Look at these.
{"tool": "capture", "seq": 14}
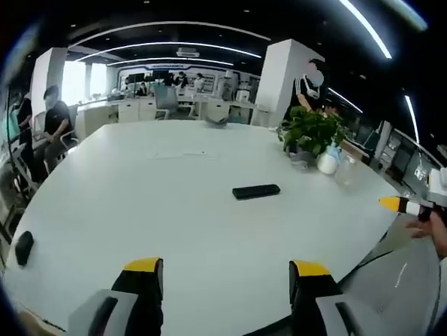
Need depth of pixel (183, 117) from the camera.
225.3 centimeters
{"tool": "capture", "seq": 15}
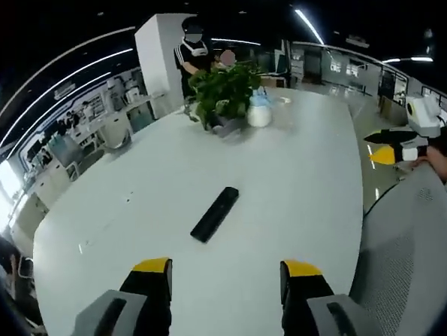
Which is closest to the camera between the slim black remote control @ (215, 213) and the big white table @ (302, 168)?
The slim black remote control
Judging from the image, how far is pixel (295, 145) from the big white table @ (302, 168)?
13.7 centimeters
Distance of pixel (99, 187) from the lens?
51.6 centimeters
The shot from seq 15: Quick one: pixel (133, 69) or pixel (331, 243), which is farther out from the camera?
Pixel (133, 69)
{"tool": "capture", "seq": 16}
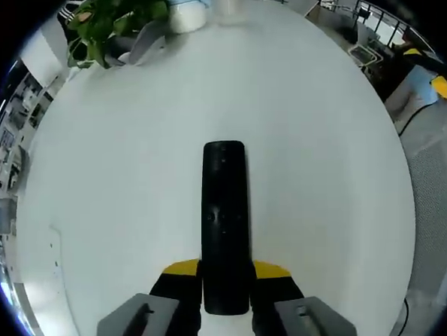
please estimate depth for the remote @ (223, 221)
10.8 centimeters
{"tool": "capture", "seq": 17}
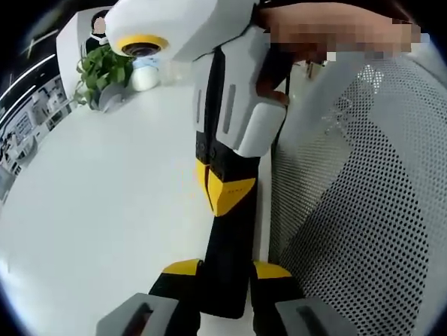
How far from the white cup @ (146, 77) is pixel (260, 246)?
61.1 centimeters
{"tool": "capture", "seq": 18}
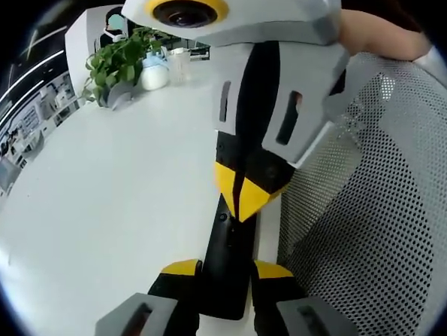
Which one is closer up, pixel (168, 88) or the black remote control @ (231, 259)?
The black remote control @ (231, 259)
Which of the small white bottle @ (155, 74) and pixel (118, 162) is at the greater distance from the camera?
The small white bottle @ (155, 74)
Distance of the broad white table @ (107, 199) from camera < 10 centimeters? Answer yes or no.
No
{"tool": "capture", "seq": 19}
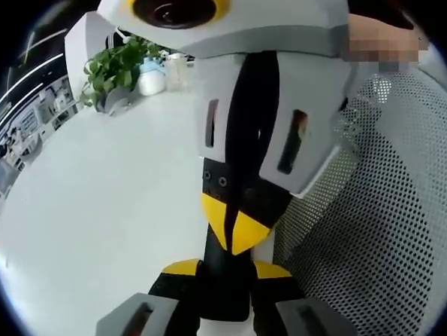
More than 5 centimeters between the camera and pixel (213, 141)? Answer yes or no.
Yes
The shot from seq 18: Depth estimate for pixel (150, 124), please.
30.3 centimeters
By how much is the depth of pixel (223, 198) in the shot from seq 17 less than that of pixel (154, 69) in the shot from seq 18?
34.1 centimeters
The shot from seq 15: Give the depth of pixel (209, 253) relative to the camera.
27.3 centimeters
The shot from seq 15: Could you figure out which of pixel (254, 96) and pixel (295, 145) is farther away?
Pixel (254, 96)
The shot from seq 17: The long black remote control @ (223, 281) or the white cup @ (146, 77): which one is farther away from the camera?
The white cup
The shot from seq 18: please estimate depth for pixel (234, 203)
12.8 centimeters
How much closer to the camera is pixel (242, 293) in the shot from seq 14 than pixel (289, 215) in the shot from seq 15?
11.4 centimeters
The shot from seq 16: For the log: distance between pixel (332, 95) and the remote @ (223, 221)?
24.3 centimeters
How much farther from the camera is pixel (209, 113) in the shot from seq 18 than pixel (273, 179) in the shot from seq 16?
17.4 centimeters
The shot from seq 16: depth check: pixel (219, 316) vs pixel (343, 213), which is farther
Pixel (343, 213)
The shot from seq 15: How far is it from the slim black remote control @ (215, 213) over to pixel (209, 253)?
9.0 centimeters
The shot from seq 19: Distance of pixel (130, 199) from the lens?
17.1 centimeters
